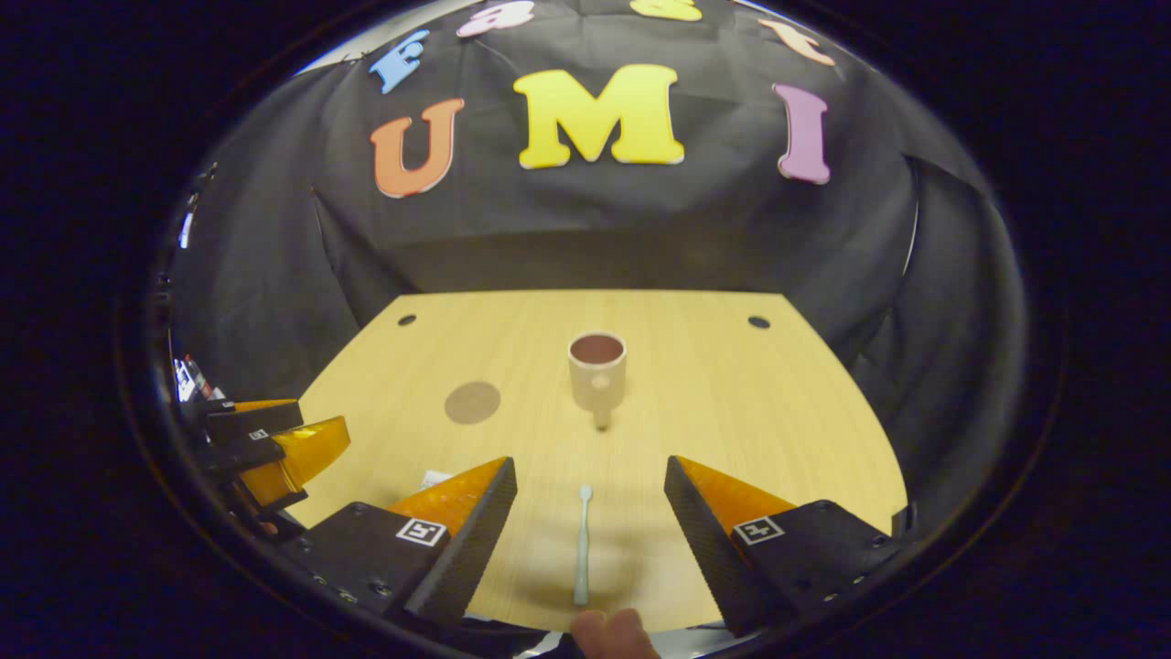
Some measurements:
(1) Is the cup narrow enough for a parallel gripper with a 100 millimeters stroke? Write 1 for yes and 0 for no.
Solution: 1
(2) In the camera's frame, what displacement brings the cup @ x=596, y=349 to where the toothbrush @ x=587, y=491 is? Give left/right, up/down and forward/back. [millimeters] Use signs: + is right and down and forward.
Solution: [-12, 186, -126]
